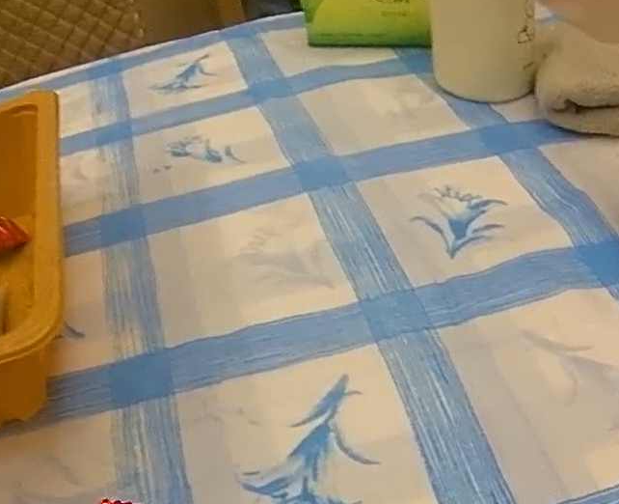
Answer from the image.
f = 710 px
How much more distant from the viewpoint is the point at [366, 227] than the point at [485, 321]?
[1] 30 mm
[2] 57 mm
=> [2]
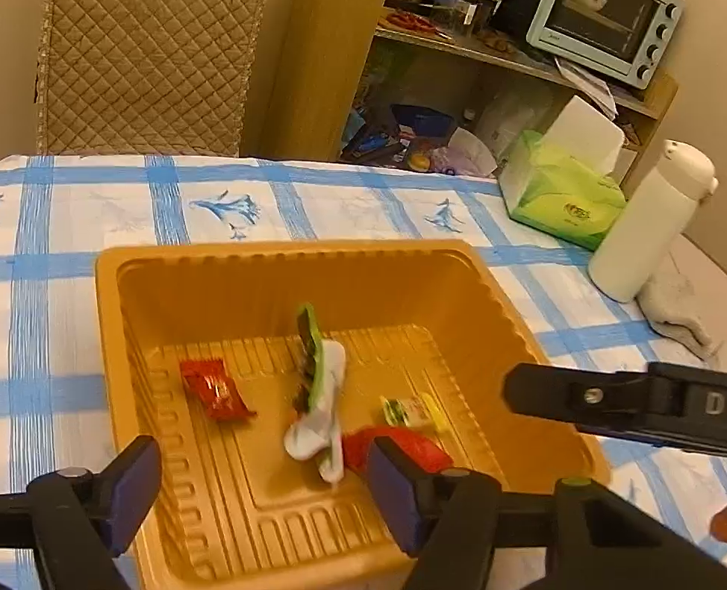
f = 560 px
How much more distant from the viewpoint is the point at [681, 489] than the point at [354, 583]?
[1] 58 mm
[2] 219 mm
[3] 141 mm
[4] 90 mm
=> [3]
